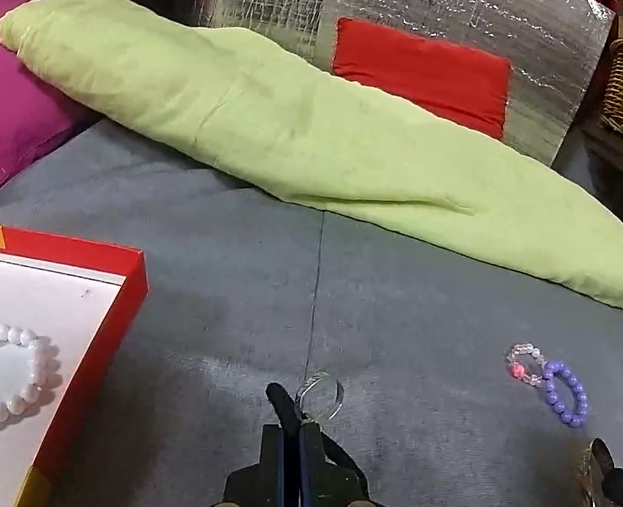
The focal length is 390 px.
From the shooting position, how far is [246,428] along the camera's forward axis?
0.178 meters

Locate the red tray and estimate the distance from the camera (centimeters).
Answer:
(132, 280), 18.7 centimeters

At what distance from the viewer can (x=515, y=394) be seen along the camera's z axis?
0.240 m

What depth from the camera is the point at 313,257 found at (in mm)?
313

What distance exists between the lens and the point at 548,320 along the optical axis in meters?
0.340

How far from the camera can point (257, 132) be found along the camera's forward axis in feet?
1.144

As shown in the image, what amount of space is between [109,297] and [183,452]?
0.101 metres

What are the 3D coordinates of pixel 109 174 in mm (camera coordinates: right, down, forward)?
(-197, -88, 351)

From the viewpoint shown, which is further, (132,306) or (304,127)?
(304,127)

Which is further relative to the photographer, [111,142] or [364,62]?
[364,62]

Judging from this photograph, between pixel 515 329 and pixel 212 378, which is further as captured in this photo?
pixel 515 329

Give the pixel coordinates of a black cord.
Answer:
[282, 408]

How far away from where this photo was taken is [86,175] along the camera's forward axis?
0.346 meters

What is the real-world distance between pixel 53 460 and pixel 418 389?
0.666ft

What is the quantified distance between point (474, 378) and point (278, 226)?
20.2 cm

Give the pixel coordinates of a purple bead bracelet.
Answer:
[565,395]

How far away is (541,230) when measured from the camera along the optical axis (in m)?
0.405

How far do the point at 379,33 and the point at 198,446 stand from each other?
0.890 m

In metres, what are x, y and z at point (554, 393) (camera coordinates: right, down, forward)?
(0.183, 0.092, 0.237)

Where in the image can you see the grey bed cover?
(412, 306)

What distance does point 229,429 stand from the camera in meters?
0.175

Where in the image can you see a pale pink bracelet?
[524, 363]

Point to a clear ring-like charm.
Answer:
(320, 396)
